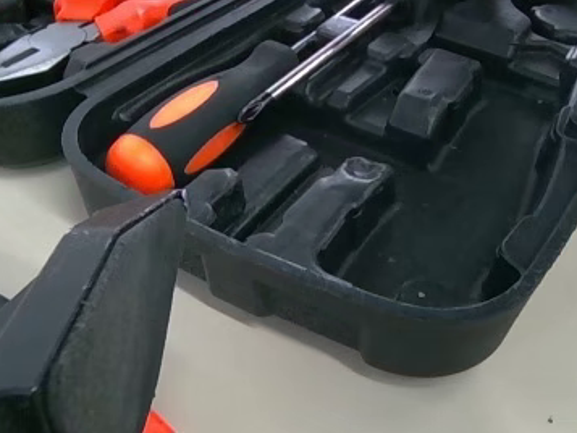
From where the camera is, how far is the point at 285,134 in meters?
0.21

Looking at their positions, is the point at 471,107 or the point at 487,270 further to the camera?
the point at 471,107

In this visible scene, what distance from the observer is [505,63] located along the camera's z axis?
24.6cm

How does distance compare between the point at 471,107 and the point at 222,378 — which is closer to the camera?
the point at 222,378

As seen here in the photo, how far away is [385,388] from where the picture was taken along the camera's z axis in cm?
15.7

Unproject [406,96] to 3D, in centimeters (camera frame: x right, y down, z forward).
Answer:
(3.9, -4.0, 20.9)

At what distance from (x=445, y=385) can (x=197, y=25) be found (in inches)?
6.17

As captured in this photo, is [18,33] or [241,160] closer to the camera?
[241,160]

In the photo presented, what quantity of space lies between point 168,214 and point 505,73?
18.9 cm

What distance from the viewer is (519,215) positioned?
0.624 ft

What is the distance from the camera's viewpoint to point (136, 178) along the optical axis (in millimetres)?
183

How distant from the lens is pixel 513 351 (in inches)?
6.48

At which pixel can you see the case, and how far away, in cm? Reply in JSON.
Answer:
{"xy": [482, 259], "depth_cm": 18.0}

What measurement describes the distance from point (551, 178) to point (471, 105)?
0.191ft

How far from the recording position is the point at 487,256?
0.18 m

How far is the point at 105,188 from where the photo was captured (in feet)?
0.55

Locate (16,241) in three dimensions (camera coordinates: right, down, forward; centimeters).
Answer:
(-7.8, 0.7, 19.3)
